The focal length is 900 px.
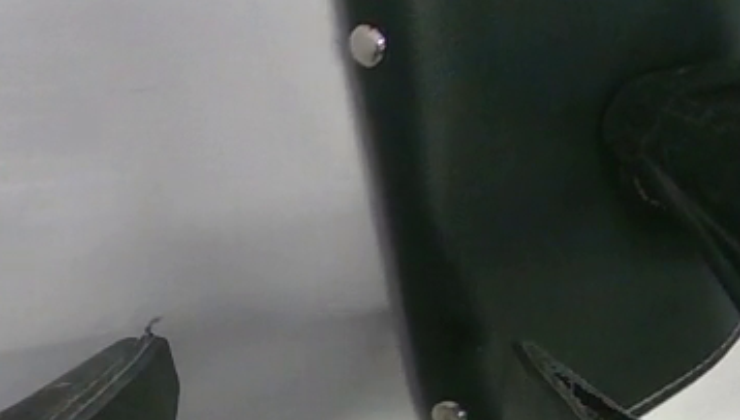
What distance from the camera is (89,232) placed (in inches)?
5.53

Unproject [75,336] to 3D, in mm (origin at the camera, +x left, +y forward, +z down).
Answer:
(48, 143, 20)

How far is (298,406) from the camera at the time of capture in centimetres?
16.8

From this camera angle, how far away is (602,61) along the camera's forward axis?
16.2cm

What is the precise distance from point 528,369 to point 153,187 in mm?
65

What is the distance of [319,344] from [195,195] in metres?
0.04

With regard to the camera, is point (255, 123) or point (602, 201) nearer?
point (255, 123)

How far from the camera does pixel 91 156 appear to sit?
0.452 feet

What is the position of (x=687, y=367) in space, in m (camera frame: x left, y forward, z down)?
(-0.069, 0.194, 0.034)

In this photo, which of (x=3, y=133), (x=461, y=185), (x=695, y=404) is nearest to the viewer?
(x=3, y=133)

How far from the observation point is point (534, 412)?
0.393 feet

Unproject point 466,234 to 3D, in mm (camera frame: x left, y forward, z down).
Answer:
(-17, 158, 5)

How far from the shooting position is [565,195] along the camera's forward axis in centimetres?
16.5

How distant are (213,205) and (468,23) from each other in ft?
0.17

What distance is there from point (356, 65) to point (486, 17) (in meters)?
0.02

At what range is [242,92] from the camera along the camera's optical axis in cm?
14.7

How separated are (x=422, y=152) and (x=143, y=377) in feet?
0.19

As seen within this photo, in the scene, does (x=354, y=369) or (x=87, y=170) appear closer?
(x=87, y=170)

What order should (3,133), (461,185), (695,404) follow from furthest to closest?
1. (695,404)
2. (461,185)
3. (3,133)

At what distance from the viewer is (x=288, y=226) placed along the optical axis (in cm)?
15.8

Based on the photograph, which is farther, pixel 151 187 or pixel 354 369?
pixel 354 369

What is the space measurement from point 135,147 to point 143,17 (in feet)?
0.07

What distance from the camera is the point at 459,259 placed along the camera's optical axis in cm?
15.9
